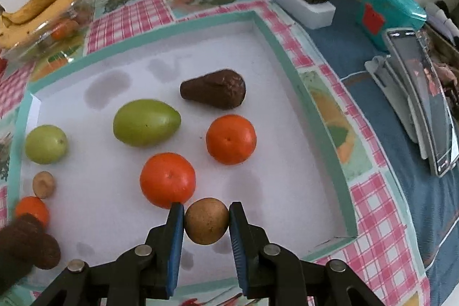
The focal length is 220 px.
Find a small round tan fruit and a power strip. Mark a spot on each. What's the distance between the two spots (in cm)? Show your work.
Small round tan fruit: pixel (206, 220), depth ≈ 11.0 cm
Power strip: pixel (314, 14), depth ≈ 20.6 cm
Offset across the image ≈ 24.3 cm
Depth offset = 20.6 - 11.0 = 9.6 cm
Straight-line distance = √(offset across the image² + depth offset²) = √(24.3² + 9.6²) = 26.1 cm
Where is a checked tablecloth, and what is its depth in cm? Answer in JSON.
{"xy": [381, 211], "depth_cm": 13.9}
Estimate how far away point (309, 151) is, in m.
0.17
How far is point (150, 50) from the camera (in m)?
0.22
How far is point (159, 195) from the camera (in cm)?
14.0
